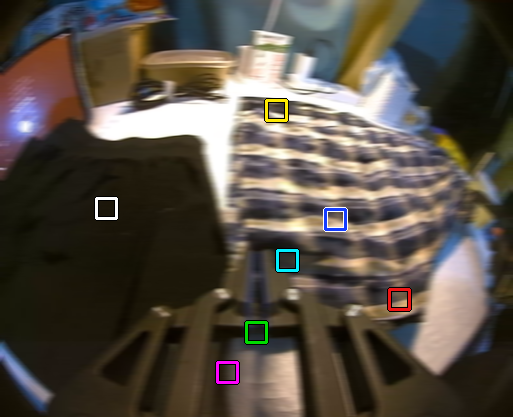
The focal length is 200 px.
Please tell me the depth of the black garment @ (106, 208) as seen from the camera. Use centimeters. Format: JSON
{"estimate_cm": 11.9}

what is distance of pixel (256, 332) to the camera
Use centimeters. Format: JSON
{"estimate_cm": 11.0}

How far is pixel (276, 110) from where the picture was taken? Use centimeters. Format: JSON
{"estimate_cm": 24.6}

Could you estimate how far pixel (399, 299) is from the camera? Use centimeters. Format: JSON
{"estimate_cm": 12.1}

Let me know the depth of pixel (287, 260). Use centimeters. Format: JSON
{"estimate_cm": 14.1}

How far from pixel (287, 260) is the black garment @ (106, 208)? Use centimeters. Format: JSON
{"estimate_cm": 14.4}

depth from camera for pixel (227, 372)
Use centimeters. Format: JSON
{"estimate_cm": 9.1}

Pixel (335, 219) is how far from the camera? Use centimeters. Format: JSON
{"estimate_cm": 16.6}

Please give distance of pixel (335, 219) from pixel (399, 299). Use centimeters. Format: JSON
{"estimate_cm": 9.8}

